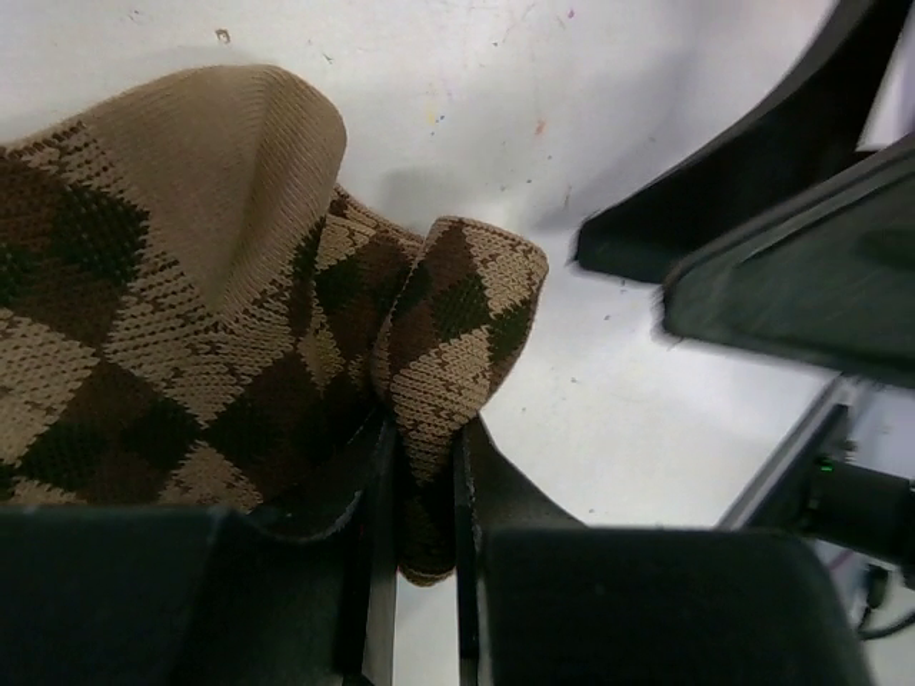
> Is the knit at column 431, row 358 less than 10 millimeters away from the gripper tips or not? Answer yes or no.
no
